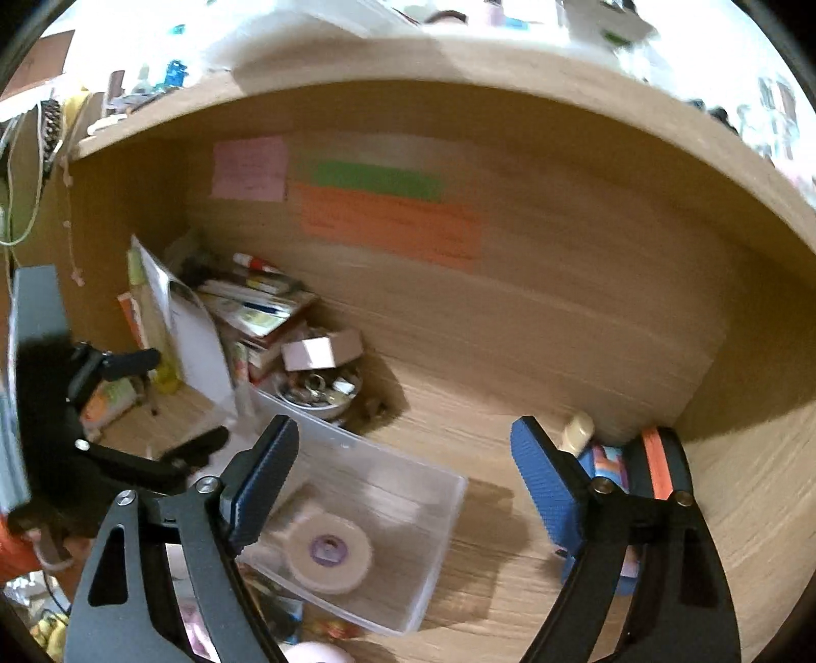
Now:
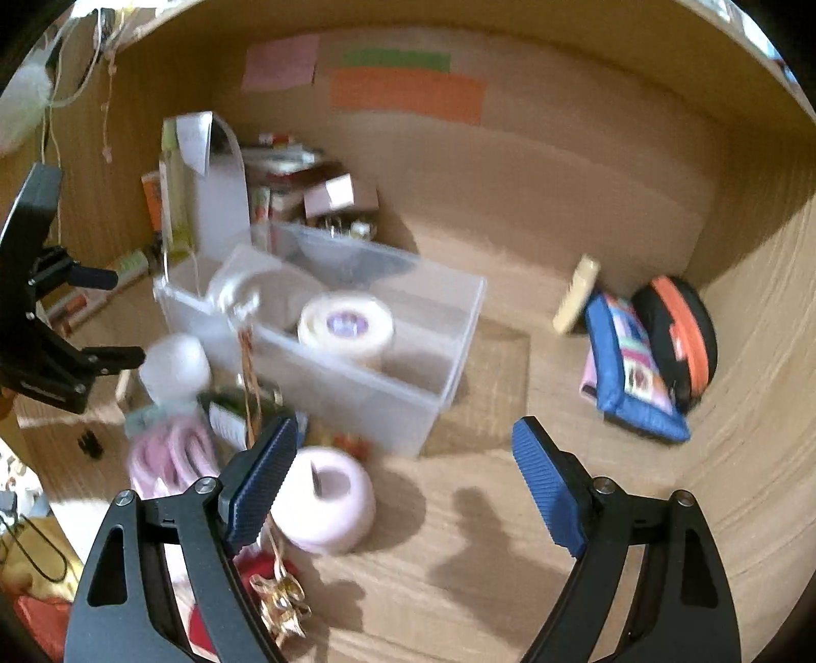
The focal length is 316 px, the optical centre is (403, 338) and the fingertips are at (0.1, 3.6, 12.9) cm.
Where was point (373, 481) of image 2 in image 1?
[356, 656]
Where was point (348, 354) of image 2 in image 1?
[331, 587]
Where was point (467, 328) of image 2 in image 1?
[445, 535]
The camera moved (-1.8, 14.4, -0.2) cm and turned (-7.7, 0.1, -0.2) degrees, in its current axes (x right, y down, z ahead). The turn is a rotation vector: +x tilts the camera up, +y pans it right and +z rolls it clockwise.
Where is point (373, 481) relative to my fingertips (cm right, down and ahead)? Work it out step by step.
In image 1: (356, 656)
Lens distortion: too large to triangulate
Depth by eye ≈ 19.9 cm
Right of the camera ≈ -2.1 cm
Down from the camera ≈ 9.7 cm
Offset = (right, down, depth) - fingertips = (-2.1, 9.7, 19.9) - (0.1, 3.6, 12.9) = (-2.2, 6.1, 7.0) cm
Between the fingers? no
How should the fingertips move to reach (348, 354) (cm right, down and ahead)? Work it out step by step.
In image 1: (331, 587)
Lens distortion: too large to triangulate
Depth by eye ≈ 19.5 cm
Right of the camera = (x - centre x) * depth / focal length = (348 - 403) * 19.5 / 316 = -3.4 cm
Down from the camera = (y - centre y) * depth / focal length = (354 - 338) * 19.5 / 316 = 1.0 cm
Offset = (right, down, depth) - fingertips = (-3.4, 1.0, 19.5) - (0.1, 3.6, 12.9) = (-3.5, -2.6, 6.6) cm
Between the fingers? no
